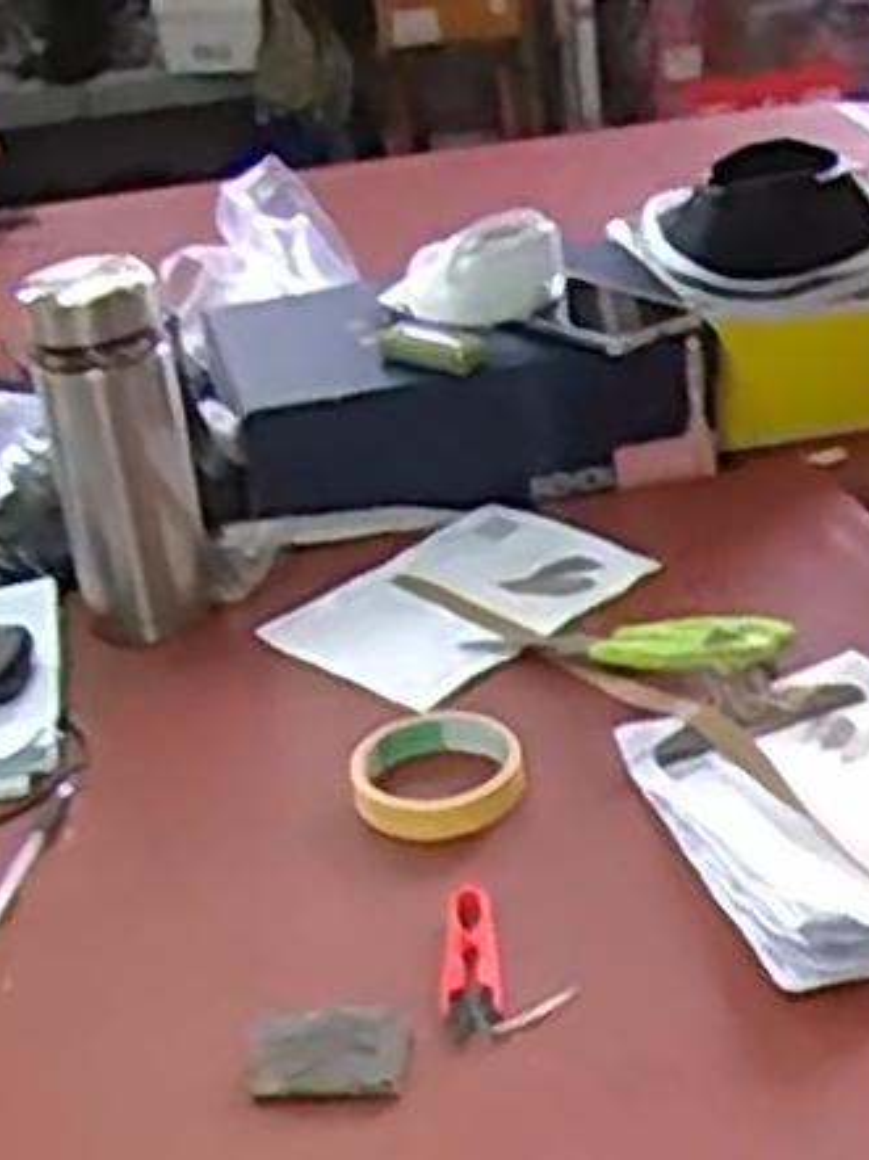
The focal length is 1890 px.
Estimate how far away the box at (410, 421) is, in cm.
127.9
